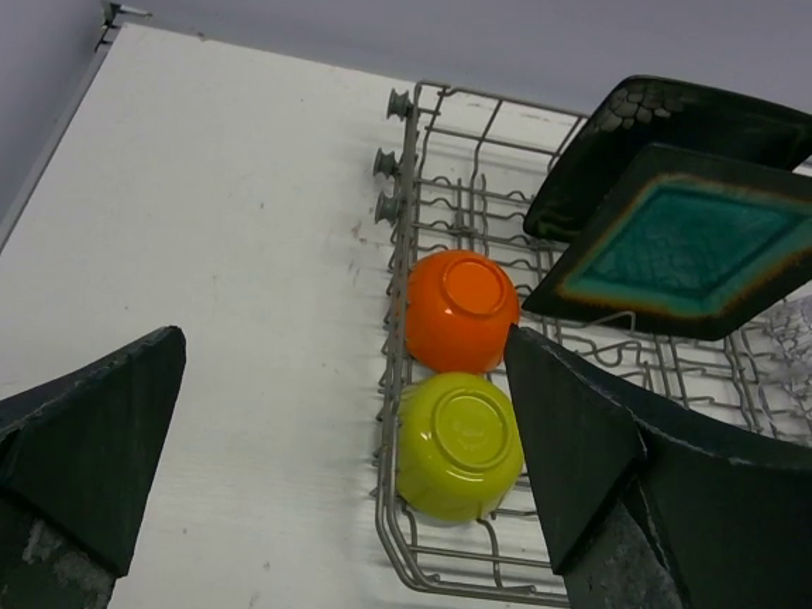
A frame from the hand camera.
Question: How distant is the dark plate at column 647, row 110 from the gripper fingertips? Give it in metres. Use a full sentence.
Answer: From the fingertips, the distance to the dark plate at column 647, row 110 comes to 0.389 metres.

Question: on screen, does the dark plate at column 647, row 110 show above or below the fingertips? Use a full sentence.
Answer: In the photo, the dark plate at column 647, row 110 is above the fingertips.

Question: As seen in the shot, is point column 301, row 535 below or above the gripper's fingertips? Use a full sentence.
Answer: In the shot, point column 301, row 535 is below the gripper's fingertips.

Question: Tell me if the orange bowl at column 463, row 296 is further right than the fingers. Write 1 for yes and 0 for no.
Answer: 1

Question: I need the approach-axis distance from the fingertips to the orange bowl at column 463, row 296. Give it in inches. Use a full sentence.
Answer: The along-axis distance from the fingertips to the orange bowl at column 463, row 296 works out to 8.0 inches.

